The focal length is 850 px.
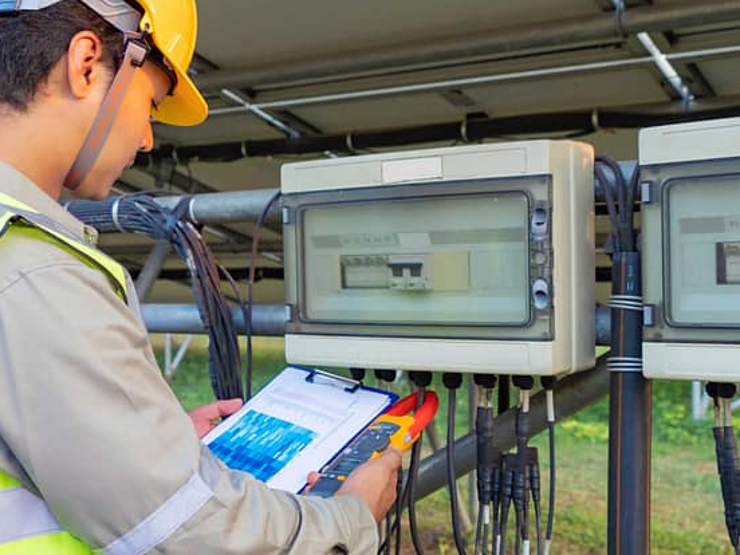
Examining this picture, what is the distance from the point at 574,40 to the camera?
2.26 meters

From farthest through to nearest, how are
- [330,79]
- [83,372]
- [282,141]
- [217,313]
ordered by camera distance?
[282,141]
[330,79]
[217,313]
[83,372]

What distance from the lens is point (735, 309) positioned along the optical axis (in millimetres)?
1118

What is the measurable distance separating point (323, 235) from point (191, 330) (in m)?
0.50

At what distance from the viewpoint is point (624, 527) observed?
1233 millimetres

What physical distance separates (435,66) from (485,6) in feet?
1.25

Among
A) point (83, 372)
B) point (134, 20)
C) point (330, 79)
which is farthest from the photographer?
point (330, 79)

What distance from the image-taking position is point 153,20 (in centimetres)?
95

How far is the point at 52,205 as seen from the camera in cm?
92

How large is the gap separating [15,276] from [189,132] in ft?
9.65

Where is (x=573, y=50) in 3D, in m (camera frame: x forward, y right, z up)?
(2.50, 0.59, 0.66)

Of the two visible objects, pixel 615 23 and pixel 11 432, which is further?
pixel 615 23

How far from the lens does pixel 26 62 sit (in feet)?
2.86

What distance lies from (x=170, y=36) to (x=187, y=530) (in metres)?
0.55

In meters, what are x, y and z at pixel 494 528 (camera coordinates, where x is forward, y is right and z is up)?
(1.37, 0.20, -0.41)

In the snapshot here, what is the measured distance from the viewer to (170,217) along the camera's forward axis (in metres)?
1.73

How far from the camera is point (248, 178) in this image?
4.00 m

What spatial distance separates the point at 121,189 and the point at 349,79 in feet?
6.42

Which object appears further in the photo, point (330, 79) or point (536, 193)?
point (330, 79)

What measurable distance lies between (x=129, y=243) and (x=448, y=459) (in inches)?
159

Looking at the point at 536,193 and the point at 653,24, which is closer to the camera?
the point at 536,193

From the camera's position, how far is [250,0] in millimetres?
2415

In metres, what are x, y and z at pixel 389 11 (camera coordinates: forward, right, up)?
(2.39, 0.06, 0.74)
